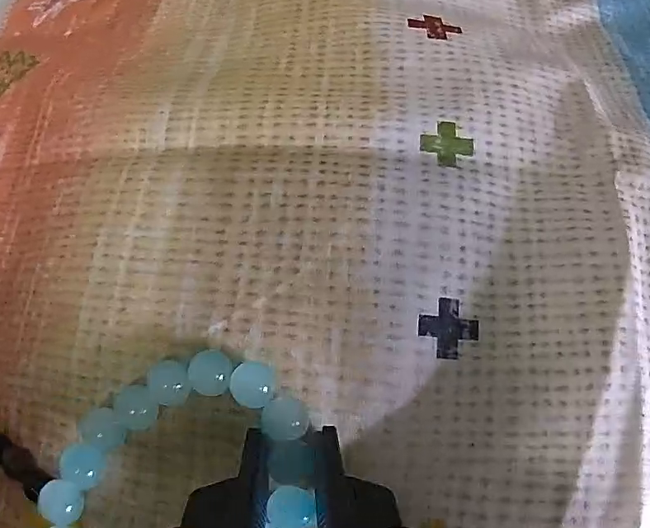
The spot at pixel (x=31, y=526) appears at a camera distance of 108mm.
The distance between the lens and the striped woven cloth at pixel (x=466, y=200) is 142mm.
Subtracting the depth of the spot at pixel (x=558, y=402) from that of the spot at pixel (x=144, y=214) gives 34mm.
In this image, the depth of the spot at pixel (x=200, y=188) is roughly 150mm.
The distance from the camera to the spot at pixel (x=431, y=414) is 116mm.
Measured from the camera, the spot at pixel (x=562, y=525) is 100mm away.
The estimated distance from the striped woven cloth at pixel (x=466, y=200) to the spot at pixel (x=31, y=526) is 154mm.
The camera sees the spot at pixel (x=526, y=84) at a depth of 163mm.
